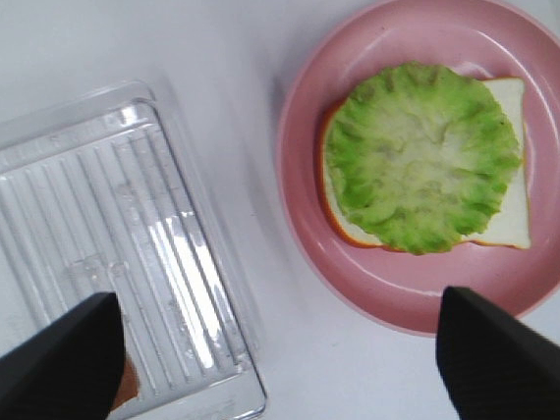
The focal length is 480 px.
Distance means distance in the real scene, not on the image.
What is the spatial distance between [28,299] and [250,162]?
0.164 m

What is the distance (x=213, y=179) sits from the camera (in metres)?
0.315

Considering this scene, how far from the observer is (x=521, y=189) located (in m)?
0.309

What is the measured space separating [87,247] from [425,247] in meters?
0.213

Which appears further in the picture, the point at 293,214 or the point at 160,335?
the point at 160,335

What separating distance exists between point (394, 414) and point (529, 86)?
23.5 centimetres

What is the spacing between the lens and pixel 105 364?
109mm

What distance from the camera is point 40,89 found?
0.301 m

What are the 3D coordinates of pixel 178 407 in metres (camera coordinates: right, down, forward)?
(-0.067, 0.129, 0.324)

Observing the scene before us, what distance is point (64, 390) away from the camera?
0.091 m

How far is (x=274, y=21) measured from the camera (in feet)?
1.018

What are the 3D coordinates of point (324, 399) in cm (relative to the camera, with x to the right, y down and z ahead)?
(3.0, 12.8, 33.2)

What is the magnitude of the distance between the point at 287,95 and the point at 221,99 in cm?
4.3

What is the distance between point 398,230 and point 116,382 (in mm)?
217

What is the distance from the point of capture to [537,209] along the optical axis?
32.5 cm

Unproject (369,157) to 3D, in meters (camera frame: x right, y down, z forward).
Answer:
(0.055, -0.032, 0.294)

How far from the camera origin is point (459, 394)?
111 mm

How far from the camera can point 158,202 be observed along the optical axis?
312mm

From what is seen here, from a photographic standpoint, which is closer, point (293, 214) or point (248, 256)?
point (293, 214)

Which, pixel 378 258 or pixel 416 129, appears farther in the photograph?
pixel 378 258

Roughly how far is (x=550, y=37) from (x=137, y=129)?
0.260 meters
